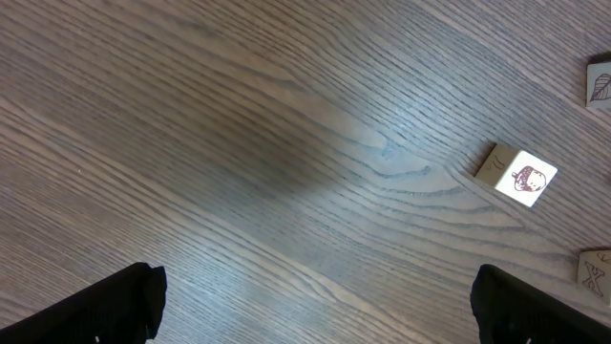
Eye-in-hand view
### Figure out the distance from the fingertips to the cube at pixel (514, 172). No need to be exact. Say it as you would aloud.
Eighteen centimetres.

